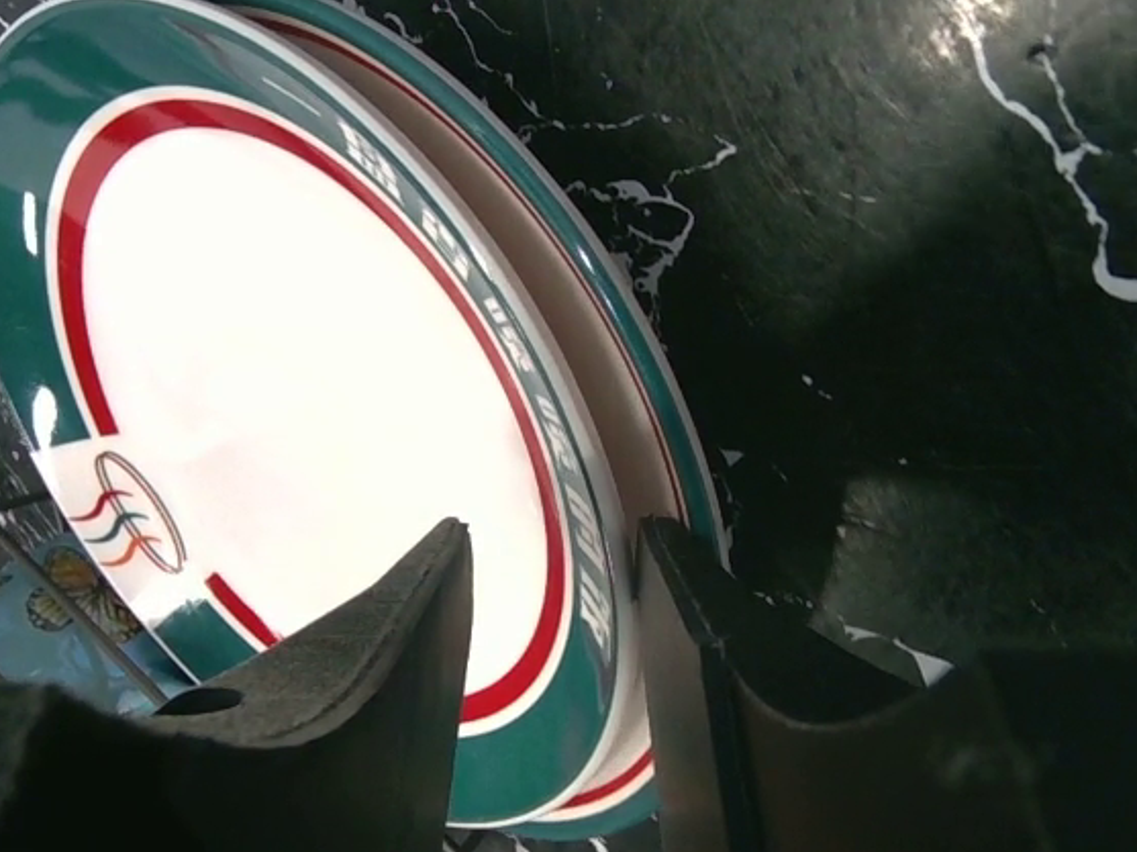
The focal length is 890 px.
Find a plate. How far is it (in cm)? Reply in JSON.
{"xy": [280, 366], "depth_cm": 19.8}
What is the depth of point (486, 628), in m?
0.187
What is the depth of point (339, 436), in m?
0.197
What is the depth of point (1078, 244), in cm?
11.0
